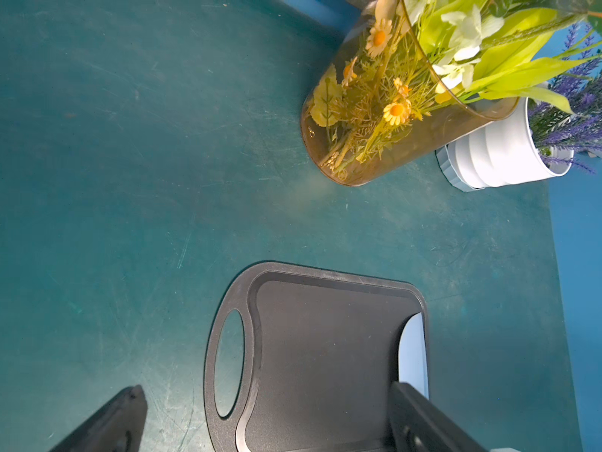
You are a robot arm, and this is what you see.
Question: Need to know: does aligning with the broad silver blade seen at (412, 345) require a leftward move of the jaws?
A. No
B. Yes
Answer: A

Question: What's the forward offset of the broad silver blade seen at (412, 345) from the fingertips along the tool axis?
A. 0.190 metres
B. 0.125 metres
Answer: A

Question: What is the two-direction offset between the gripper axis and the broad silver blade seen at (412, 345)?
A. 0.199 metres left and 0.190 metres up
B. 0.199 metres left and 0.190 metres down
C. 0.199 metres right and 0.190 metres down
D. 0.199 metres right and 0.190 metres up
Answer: C

